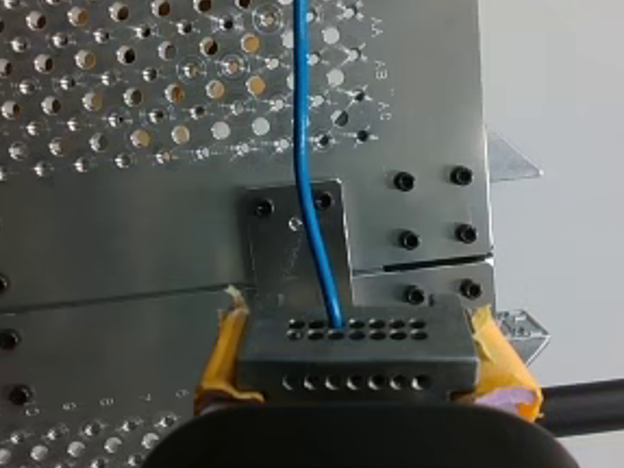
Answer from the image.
Let me know the depth of the connector located at (359,347). In mm, please. Format: JSON
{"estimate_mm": 112}
How far away from the viewer does pixel (64,11) sit in mm? Format: JSON
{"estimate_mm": 322}
In this picture, how far from the camera is pixel (46,292) in mm? Format: JSON
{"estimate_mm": 345}
what depth is pixel (118,183) at
In mm, please. Format: JSON
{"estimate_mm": 335}
How far away from the viewer does pixel (366,340) sit in mm? Format: JSON
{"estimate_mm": 114}
Judge whether pixel (59,231) lies more than 560 mm away from the camera. Format: JSON
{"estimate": false}
Pixel (520,177) — depth in mm? Format: JSON
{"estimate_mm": 350}
From this vantage point, how far off is pixel (196,323) in mm? Format: JSON
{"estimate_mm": 346}
